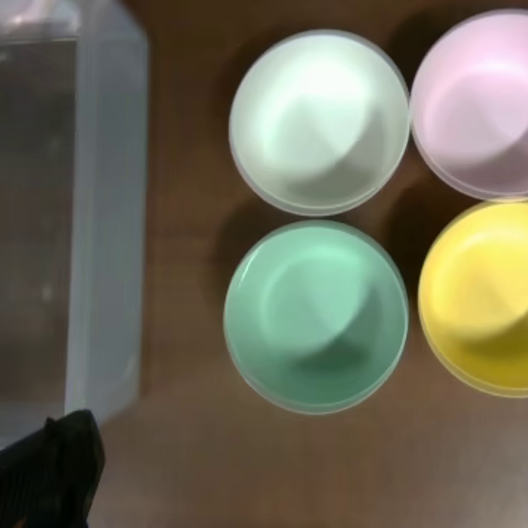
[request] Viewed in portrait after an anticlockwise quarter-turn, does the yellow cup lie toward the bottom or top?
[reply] Top
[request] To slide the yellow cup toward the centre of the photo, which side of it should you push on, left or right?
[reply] Right
